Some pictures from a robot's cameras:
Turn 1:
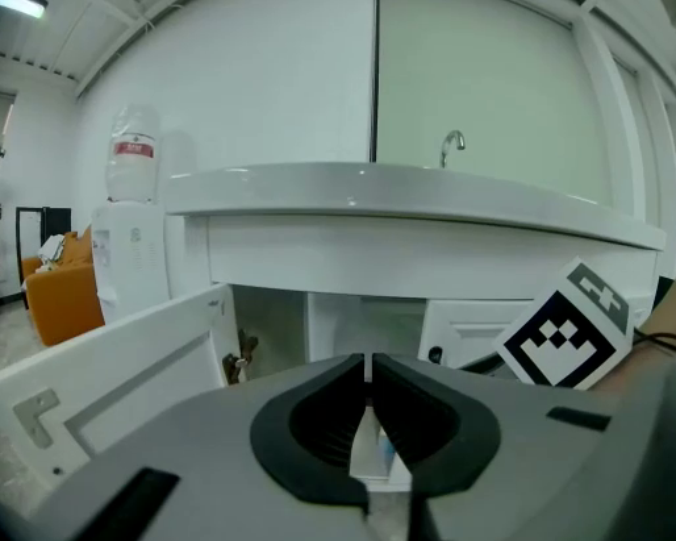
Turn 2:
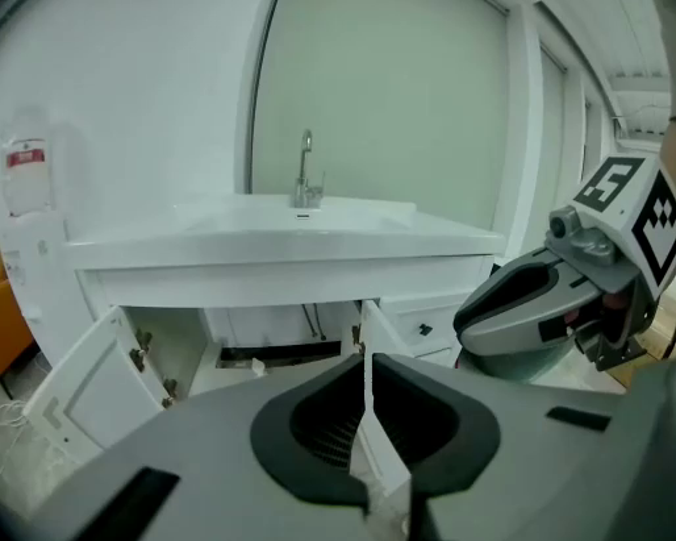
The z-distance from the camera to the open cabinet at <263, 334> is 1033 mm.
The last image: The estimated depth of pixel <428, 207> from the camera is 1048 mm.
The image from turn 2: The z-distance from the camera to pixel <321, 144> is 833 mm.
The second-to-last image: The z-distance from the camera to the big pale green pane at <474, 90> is 623 mm.
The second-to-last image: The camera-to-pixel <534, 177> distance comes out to 641 mm.
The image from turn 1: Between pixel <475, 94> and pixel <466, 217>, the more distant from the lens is pixel <475, 94>.
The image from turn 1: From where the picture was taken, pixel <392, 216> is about 205 mm away.
